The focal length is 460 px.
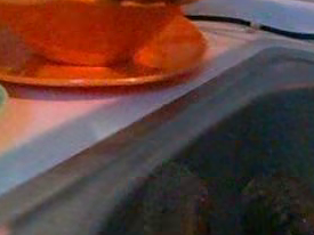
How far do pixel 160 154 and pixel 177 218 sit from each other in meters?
0.18

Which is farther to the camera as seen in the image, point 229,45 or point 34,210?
point 229,45

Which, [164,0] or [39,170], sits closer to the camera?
[39,170]

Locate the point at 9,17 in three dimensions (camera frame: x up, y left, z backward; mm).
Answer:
(64, 95, -314)

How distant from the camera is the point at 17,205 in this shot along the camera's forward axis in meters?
0.20

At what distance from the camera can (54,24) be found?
0.31 metres

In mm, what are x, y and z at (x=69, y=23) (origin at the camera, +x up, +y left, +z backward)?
(61, 57, -311)

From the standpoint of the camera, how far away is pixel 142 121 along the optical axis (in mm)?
281

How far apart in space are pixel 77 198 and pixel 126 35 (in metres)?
0.16

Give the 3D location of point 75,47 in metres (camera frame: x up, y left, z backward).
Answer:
(0.049, 0.058, -0.335)

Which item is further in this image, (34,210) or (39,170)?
(39,170)

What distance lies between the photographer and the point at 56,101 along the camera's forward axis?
1.006ft

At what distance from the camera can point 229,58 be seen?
40.6 cm

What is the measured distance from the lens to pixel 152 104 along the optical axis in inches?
12.16

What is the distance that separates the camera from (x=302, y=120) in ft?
1.18

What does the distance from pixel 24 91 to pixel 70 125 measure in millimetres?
61

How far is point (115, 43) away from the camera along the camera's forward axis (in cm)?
34.1

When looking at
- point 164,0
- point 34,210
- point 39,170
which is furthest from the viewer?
point 164,0

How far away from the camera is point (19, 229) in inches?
7.15

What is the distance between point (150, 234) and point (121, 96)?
252 mm

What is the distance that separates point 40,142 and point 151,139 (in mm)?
60

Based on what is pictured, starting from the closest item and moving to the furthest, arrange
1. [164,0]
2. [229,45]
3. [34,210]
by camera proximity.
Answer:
[34,210] → [164,0] → [229,45]

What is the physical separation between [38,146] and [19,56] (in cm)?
14.0
